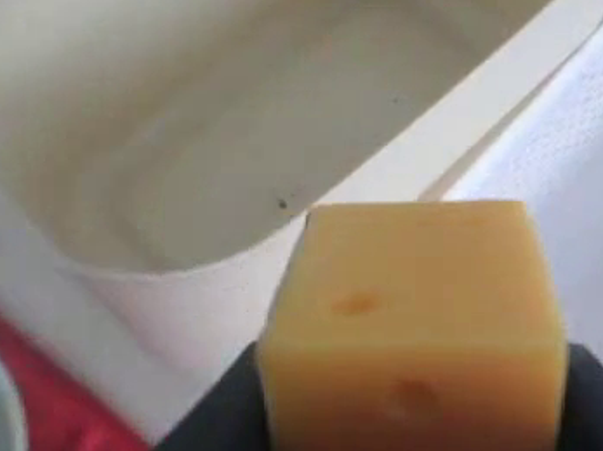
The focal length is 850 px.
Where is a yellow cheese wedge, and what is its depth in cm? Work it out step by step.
Pixel: (412, 347)
Edge pixels: (268, 409), (560, 409)
Size in the image = 560 − 268 = 292 px
True size ≈ 3.2 cm
Distance from the camera = focal length × true size ÷ size in the image = 850 × 3.2 ÷ 292 = 9.3 cm
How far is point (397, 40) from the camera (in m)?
0.44
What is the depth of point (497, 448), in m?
0.10
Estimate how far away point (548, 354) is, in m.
0.09
